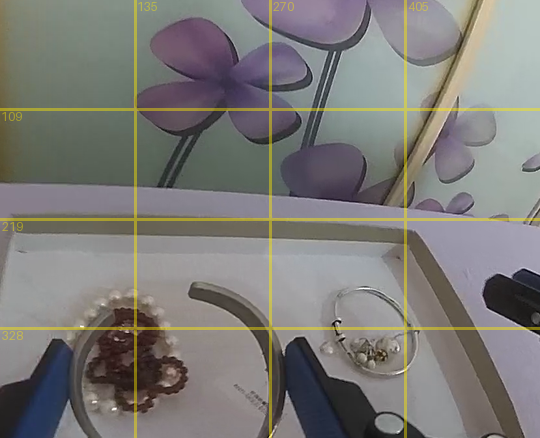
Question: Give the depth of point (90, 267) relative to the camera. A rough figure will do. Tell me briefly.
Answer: The distance from the camera to point (90, 267) is 21 cm.

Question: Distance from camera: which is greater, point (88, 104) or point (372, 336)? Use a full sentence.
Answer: Of point (88, 104) and point (372, 336), the one sitting further away is point (88, 104).

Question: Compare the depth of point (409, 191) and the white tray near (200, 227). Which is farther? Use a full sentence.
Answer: Ranking point (409, 191) and the white tray near (200, 227) by depth, the farther comes out as point (409, 191).

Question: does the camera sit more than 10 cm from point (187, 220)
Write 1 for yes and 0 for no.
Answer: 1

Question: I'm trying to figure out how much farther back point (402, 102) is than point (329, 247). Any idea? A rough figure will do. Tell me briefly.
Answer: The range offset of point (402, 102) beyond point (329, 247) is 44 cm.

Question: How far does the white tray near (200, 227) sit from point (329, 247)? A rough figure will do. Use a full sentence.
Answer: The Euclidean distance from point (329, 247) to the white tray near (200, 227) measures 10 cm.

